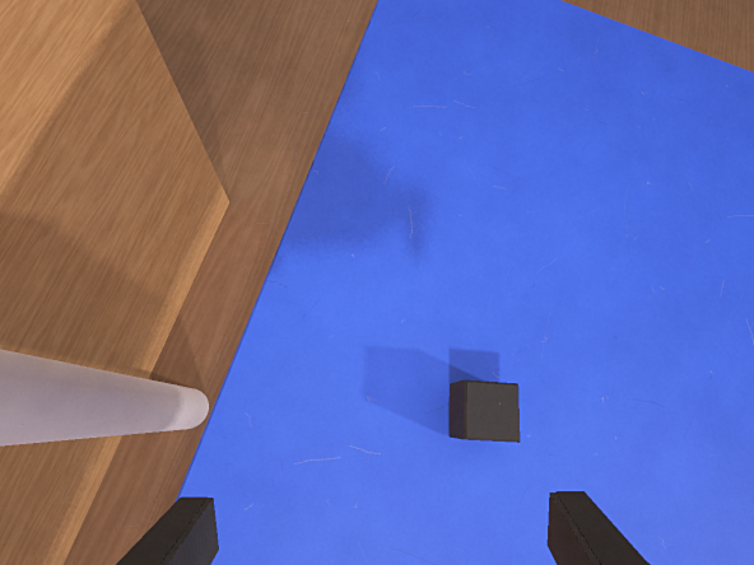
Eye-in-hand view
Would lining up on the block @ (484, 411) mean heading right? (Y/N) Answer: Y
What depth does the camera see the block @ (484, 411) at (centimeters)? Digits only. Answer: 24.9
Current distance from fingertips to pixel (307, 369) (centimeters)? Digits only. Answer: 18.4
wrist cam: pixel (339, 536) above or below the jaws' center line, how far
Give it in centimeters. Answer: down by 11.5
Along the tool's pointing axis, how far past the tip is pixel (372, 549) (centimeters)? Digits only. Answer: 13.5
